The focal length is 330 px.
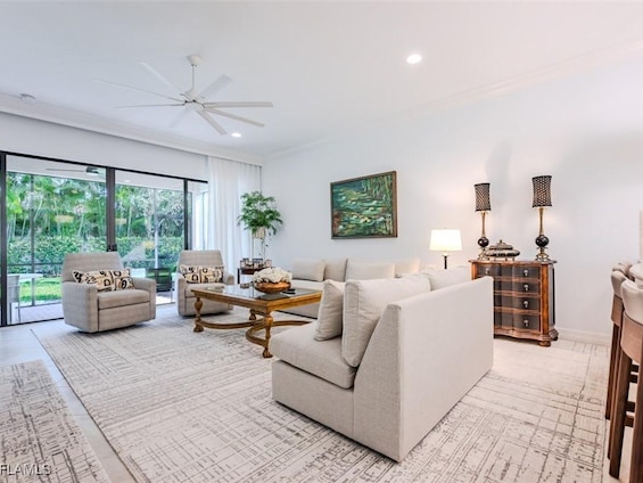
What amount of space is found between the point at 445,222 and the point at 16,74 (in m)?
4.97

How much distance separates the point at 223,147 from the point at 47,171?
2560 mm

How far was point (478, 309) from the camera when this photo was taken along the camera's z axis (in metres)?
2.29

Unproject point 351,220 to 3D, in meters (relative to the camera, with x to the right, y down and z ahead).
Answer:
(0.48, -0.33, 5.21)

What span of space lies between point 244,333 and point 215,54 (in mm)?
2866

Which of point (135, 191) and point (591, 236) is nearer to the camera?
point (591, 236)

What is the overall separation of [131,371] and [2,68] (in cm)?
331

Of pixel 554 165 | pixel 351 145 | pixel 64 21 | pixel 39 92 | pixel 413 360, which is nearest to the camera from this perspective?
pixel 413 360

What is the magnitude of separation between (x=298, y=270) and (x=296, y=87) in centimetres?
265

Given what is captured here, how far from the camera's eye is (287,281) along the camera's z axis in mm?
3460

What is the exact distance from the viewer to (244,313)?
4788mm

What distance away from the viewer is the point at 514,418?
1.87 meters

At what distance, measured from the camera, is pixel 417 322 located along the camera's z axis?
1.58 metres

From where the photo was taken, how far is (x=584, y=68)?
313cm

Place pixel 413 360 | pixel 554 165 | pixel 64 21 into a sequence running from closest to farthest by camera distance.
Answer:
pixel 413 360, pixel 64 21, pixel 554 165

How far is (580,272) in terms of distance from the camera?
3.19 meters

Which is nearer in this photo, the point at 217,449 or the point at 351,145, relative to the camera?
the point at 217,449

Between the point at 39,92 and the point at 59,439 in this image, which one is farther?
the point at 39,92

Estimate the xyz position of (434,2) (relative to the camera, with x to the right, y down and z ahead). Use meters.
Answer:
(0.83, -1.74, 2.41)

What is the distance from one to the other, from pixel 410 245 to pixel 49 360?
4.03 meters

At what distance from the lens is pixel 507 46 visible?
9.58 feet

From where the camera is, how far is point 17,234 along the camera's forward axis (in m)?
4.59

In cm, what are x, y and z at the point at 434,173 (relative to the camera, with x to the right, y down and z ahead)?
(146, -87, 425)
